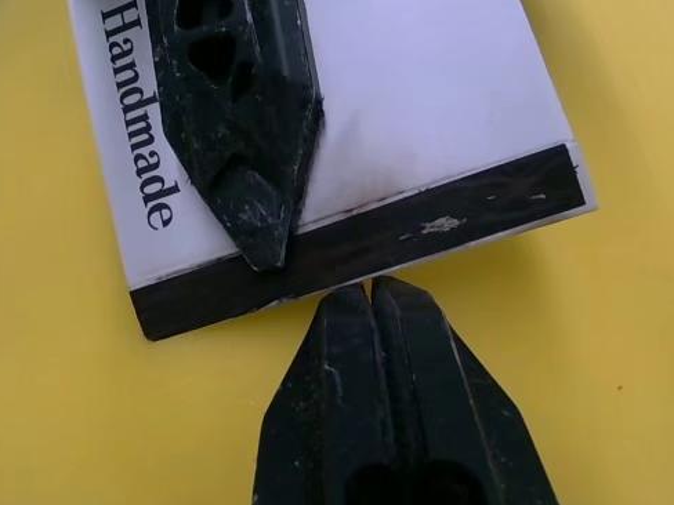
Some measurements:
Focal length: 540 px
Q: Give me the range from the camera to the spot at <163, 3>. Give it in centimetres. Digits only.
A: 9.8
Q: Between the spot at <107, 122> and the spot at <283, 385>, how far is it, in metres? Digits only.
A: 0.070
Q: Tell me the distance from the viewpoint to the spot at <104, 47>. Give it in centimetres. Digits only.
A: 10.9
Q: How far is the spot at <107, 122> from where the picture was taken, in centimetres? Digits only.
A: 10.8
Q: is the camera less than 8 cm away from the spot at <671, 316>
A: no
